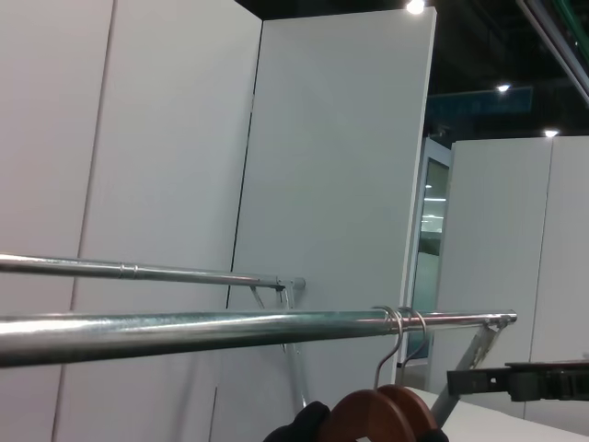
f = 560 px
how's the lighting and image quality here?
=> It's fairly dim and a bit soft and grainy, with a few bright ceiling spotlights against a dark ceiling.
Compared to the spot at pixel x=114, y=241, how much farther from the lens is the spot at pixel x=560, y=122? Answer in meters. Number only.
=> 3.89
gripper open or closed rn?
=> can't tell from this view
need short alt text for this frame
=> Wooden hangers on a metal clothes rail in front of tall white partition panels.
